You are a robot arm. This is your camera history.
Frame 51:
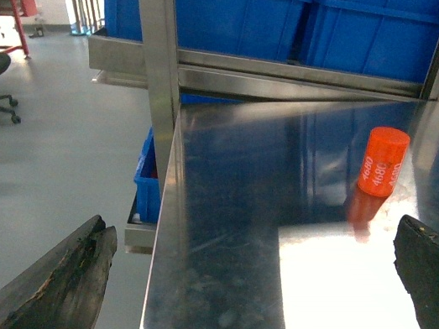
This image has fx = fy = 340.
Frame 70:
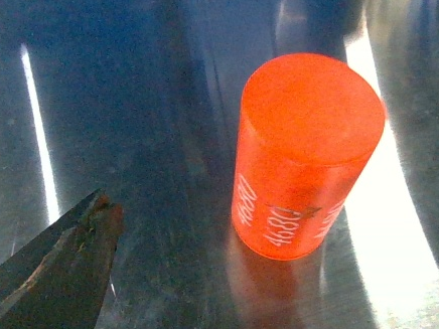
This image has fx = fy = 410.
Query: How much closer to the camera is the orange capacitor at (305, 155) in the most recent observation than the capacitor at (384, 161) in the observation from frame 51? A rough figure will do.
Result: 305 mm.
